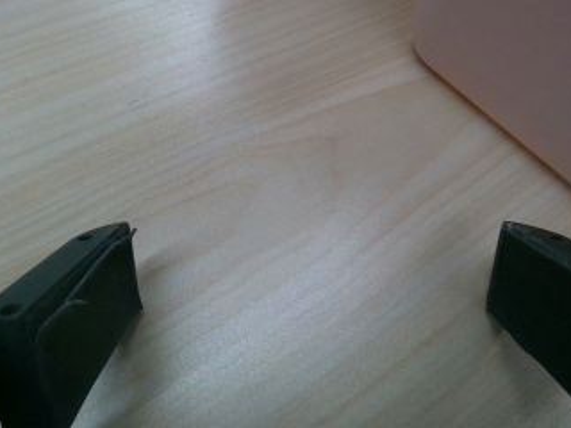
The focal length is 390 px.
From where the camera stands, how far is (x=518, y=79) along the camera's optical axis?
0.111 metres

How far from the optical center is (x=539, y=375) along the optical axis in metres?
0.094

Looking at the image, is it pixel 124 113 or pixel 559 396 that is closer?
pixel 559 396

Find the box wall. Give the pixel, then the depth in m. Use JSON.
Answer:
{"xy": [548, 98], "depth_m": 0.107}

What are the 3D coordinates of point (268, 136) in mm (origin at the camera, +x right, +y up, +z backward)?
(-6, 25, -124)

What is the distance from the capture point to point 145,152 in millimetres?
120

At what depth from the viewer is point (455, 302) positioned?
4.01 inches

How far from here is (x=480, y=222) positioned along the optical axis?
0.113 m

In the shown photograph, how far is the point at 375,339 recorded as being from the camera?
9.7cm

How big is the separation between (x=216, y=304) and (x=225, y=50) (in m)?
0.093

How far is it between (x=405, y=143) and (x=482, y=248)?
1.56 inches

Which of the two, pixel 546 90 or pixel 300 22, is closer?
pixel 546 90

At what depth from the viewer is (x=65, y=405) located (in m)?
0.060

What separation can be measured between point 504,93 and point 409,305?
71 millimetres

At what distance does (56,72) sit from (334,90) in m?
0.098

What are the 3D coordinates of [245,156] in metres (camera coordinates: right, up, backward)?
(-0.013, 0.018, -0.121)

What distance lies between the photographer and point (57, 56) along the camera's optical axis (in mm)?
138

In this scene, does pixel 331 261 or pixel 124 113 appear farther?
pixel 124 113
